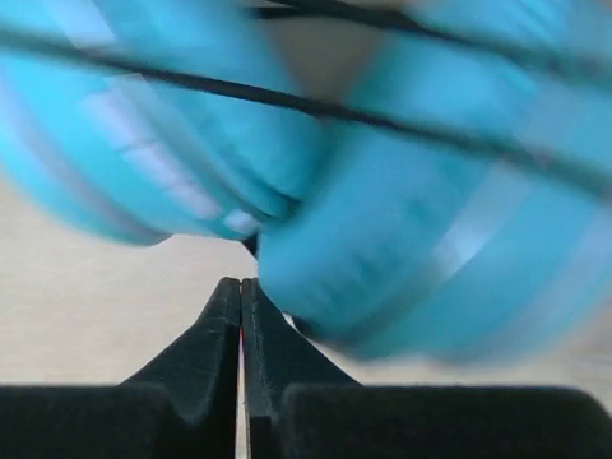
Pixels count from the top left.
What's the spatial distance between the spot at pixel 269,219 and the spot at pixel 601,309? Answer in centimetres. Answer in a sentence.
Measured point to point, the spot at pixel 269,219 and the spot at pixel 601,309 are 12.3 centimetres apart.

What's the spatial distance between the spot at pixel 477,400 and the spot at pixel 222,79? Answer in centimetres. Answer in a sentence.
Measured point to point, the spot at pixel 477,400 and the spot at pixel 222,79 are 9.1 centimetres apart.

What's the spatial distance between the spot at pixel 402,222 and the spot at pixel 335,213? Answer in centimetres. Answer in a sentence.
Measured point to point, the spot at pixel 402,222 and the spot at pixel 335,213 are 1.4 centimetres apart.

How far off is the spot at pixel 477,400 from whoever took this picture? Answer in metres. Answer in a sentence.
Measured from the camera, the spot at pixel 477,400 is 0.036 metres away.

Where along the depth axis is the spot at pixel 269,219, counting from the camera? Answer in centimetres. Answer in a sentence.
The camera is separated from the spot at pixel 269,219 by 12.4 centimetres.

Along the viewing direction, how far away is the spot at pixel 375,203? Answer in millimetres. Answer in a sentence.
The range from the camera to the spot at pixel 375,203 is 116 millimetres.

